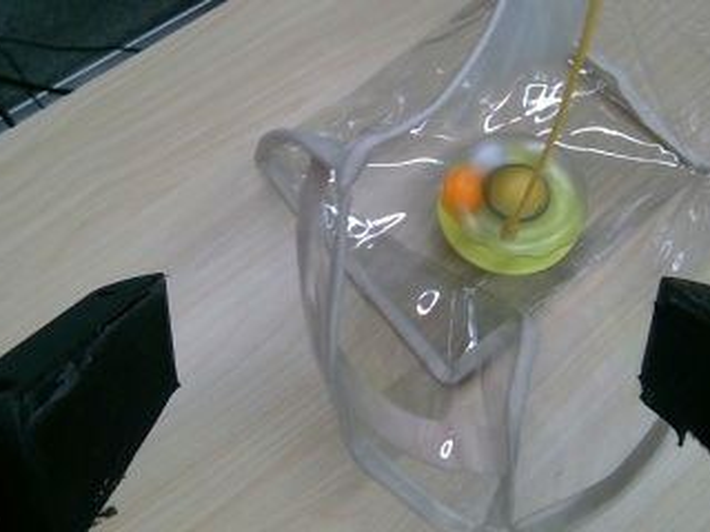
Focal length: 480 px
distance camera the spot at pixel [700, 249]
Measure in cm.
32.6

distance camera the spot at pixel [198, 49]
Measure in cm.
37.9

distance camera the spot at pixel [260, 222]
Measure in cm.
33.7

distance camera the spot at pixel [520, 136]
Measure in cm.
35.0

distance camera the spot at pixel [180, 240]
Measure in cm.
33.5

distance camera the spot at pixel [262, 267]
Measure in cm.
32.8

